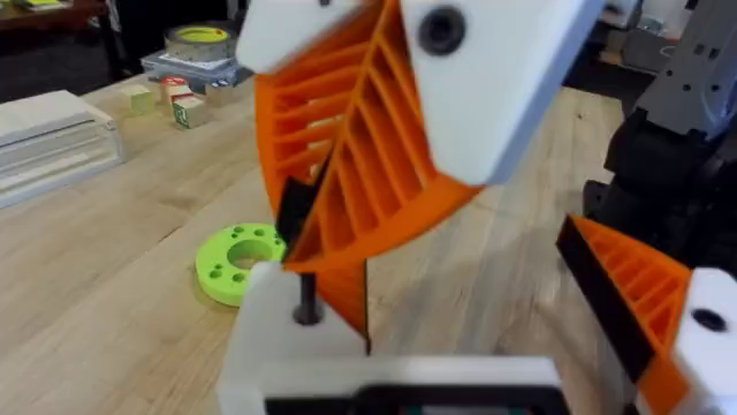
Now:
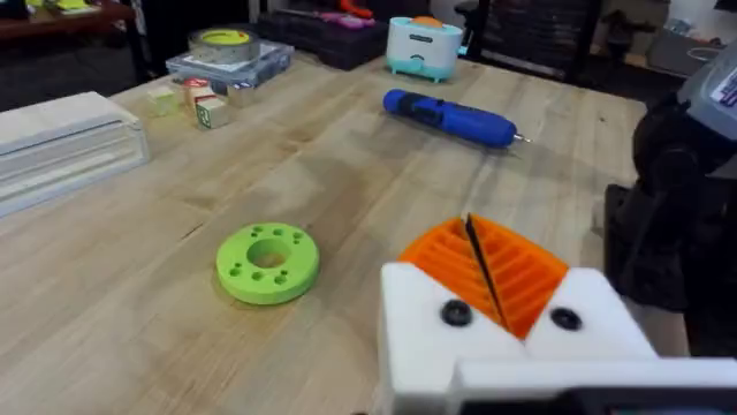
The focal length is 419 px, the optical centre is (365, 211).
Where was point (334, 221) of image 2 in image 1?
hidden
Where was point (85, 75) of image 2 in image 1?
[58, 73]
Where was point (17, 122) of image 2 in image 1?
out of view
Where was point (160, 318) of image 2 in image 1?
[138, 323]
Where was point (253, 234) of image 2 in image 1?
[234, 235]
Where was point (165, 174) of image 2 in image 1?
[141, 175]
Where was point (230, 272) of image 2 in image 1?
[210, 274]
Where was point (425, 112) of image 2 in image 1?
hidden
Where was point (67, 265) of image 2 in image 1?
[39, 270]
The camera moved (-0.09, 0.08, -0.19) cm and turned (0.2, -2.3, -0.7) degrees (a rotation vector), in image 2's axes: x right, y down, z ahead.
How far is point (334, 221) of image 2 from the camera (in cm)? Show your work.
Match in image 1: hidden, so can't triangulate
Depth by eye ≈ 44.5 cm
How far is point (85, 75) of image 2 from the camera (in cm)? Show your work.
Match in image 1: (58, 73)
Lens distortion: small
With the camera's turn undone = (58, 73) rotated by (-0.2, 2.3, 0.7) degrees = (85, 75)
Shift in x = 85 - 85 = 0 px, too small to triangulate
Depth by eye ≈ 274.7 cm
